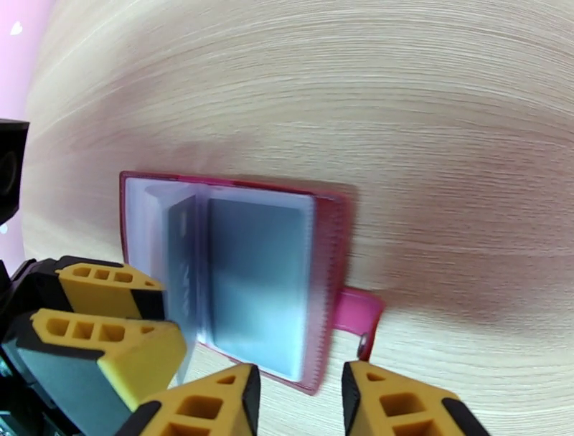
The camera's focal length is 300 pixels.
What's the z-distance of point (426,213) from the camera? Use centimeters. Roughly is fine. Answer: 11 cm, roughly.
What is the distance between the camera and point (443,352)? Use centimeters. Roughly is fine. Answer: Its depth is about 12 cm.
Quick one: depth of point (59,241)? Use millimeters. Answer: I'd estimate 272 mm.
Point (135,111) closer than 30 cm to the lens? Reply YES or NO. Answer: YES
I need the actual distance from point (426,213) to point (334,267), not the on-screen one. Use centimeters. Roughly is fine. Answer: They're about 5 cm apart.
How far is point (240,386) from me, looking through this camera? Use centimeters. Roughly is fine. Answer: The camera is 7 cm from point (240,386).
